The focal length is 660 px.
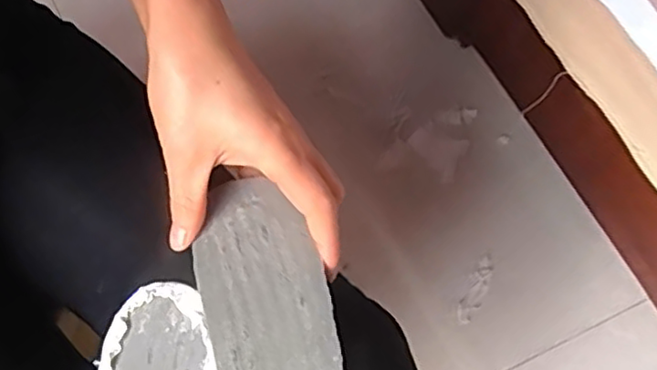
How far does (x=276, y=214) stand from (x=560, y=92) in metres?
0.545

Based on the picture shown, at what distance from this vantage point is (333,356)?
0.311 m

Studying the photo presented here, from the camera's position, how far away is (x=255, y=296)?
0.321 metres

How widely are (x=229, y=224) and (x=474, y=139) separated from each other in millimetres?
633

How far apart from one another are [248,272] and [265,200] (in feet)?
0.133

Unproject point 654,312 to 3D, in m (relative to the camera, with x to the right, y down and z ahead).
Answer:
(0.375, 0.152, 0.828)

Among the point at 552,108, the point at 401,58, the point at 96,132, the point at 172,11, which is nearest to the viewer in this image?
the point at 172,11

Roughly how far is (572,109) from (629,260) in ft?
0.637

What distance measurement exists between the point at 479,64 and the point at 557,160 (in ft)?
0.559

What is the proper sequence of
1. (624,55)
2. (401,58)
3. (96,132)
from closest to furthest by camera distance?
(96,132), (624,55), (401,58)

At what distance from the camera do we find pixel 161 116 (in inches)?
12.39

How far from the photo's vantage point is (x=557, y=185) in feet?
2.883

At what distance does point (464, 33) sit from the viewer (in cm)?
93.0

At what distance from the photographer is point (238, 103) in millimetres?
307

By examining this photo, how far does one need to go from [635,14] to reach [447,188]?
0.356m

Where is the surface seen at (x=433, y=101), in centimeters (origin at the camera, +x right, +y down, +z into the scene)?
(13.7, -11.1, 94.0)

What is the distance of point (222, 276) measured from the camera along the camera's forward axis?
0.323m

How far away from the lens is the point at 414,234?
2.916 ft

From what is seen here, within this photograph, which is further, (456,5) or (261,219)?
(456,5)

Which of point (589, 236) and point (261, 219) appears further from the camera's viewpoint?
point (589, 236)

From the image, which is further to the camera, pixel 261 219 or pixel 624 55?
pixel 624 55

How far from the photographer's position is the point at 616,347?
2.691ft

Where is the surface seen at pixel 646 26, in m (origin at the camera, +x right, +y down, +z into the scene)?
(0.227, -0.113, 0.537)
